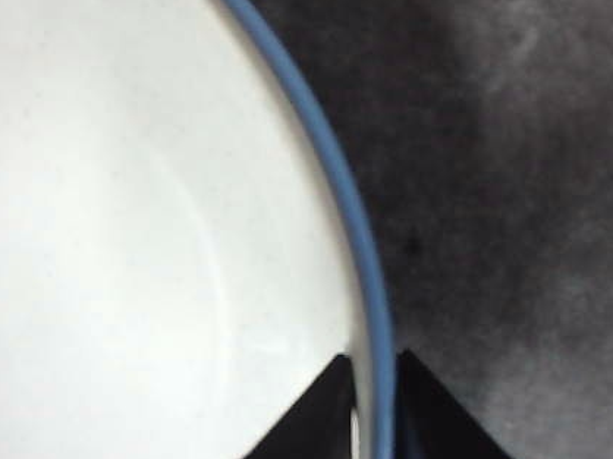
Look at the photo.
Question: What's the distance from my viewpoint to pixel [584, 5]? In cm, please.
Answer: ~10.7 centimetres

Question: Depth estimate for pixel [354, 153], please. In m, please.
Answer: ~0.131 metres

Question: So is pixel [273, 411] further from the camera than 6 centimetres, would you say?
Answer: yes

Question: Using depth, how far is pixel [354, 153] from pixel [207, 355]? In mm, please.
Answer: ~60 millimetres

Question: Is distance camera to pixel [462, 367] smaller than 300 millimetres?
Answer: yes

